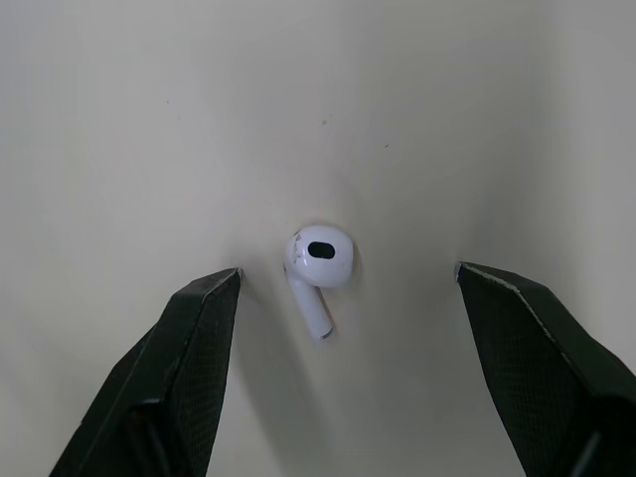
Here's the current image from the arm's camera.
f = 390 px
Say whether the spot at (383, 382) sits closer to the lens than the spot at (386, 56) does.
no
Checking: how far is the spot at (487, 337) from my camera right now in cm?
9
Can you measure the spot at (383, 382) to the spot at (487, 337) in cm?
4
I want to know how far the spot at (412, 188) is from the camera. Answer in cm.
10
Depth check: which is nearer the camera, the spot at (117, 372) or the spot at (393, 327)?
spot at (117, 372)
